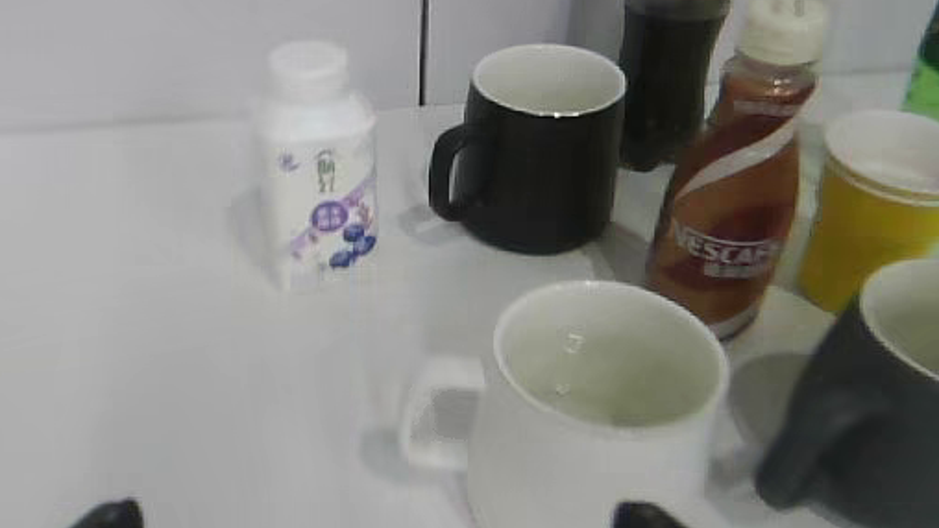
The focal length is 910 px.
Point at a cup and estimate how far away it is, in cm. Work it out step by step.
Position in the image: (536, 143)
Edge pixels: (513, 249), (538, 44)
Size in pixels = √((538 - 513)² + (249 - 44)²) = 207 px
Real size ≈ 11.6 cm
Distance = focal length · real size / size in pixels = 910 · 11.6 / 207 = 51.0 cm
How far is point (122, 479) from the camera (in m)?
0.392
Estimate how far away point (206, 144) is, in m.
0.602
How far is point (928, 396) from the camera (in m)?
0.321
